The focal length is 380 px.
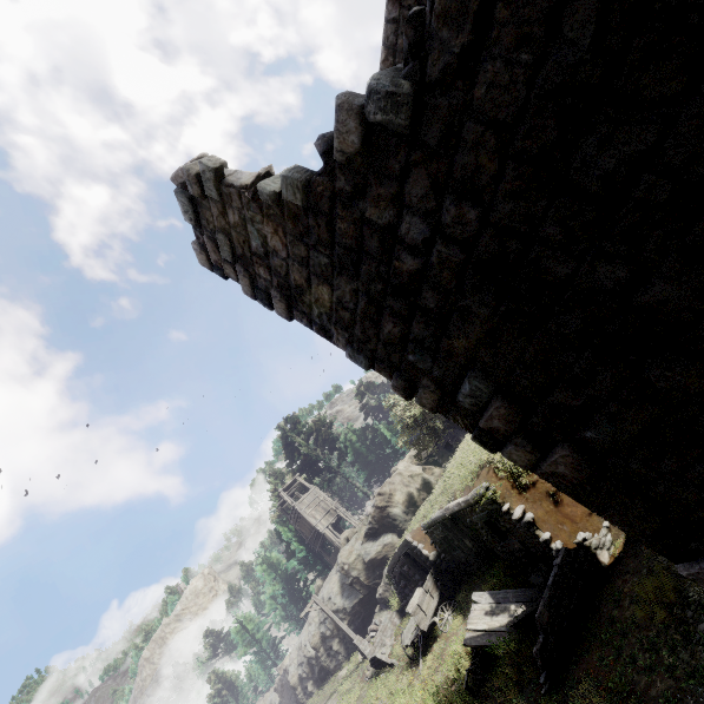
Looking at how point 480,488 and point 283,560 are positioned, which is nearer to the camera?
point 480,488

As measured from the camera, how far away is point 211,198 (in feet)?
18.6

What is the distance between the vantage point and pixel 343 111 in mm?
3339

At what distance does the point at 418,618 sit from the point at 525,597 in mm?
6410

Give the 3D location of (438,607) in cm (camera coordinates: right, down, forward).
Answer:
(398, 1188, 1785)

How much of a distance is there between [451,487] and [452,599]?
5.85 m

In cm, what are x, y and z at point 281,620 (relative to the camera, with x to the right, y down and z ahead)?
(-1119, 4215, 6003)

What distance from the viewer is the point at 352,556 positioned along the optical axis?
28979mm

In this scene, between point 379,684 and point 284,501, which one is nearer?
point 379,684

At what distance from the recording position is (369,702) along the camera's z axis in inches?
637

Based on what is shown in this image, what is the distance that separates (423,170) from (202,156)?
13.5 feet

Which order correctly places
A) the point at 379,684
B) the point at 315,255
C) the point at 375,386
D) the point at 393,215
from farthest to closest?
the point at 375,386
the point at 379,684
the point at 315,255
the point at 393,215

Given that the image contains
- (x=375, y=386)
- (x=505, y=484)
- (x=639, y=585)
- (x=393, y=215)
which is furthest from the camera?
(x=375, y=386)

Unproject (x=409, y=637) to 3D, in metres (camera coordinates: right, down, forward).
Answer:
(2.40, 11.93, 16.09)

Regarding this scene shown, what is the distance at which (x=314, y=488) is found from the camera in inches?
1579

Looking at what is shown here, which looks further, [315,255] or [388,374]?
[388,374]

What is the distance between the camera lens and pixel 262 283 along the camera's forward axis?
628 centimetres

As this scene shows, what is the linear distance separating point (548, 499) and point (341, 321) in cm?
854

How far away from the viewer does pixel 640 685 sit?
21.1ft

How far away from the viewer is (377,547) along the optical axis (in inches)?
1103

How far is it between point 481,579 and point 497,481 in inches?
278

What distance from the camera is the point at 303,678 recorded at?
3678 centimetres

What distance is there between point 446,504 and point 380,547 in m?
15.9
